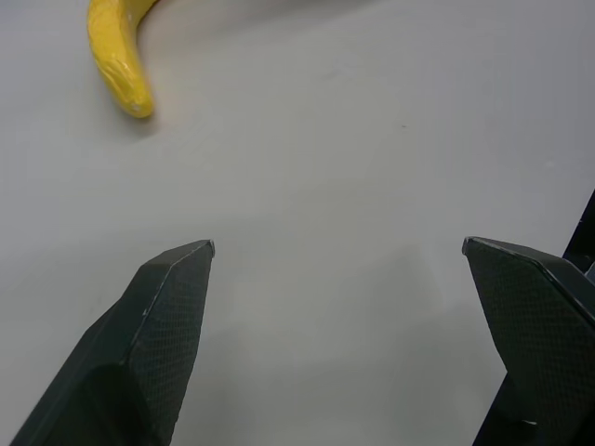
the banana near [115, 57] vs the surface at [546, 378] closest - the surface at [546, 378]
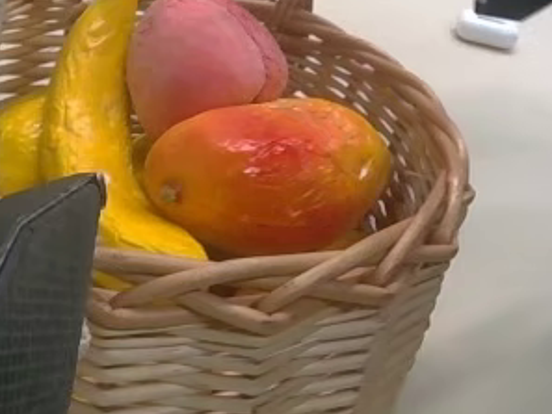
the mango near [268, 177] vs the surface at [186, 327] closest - the surface at [186, 327]
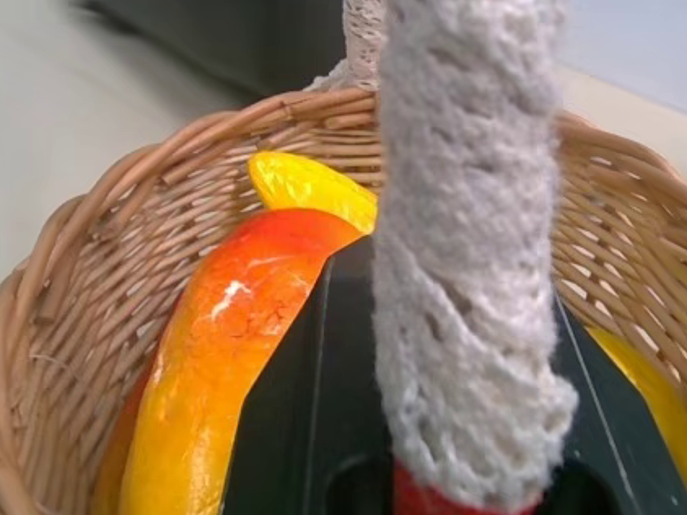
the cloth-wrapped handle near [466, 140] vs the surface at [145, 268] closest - the cloth-wrapped handle near [466, 140]
